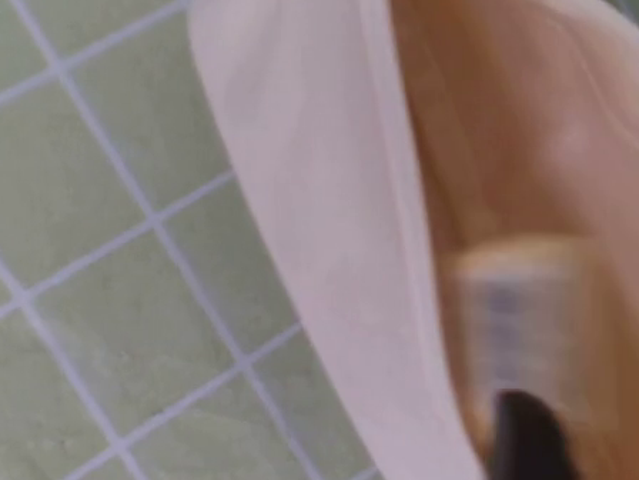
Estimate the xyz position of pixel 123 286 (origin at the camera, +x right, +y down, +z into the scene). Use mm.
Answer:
(-55, 13, 243)

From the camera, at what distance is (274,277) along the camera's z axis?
25.1 centimetres

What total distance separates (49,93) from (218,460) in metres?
0.11

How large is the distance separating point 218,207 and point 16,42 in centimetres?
7.1

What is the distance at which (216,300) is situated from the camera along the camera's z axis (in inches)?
9.82

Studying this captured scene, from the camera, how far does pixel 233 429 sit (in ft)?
0.83

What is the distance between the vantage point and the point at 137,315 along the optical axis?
0.801 feet

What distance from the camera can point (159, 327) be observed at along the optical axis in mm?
246

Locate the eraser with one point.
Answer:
(515, 313)

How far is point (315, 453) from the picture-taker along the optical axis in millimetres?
258

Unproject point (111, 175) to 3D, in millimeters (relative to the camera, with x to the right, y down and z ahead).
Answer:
(-58, -18, 241)

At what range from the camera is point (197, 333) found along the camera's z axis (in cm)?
24.8

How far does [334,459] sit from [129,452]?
60 millimetres

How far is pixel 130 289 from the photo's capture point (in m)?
0.24
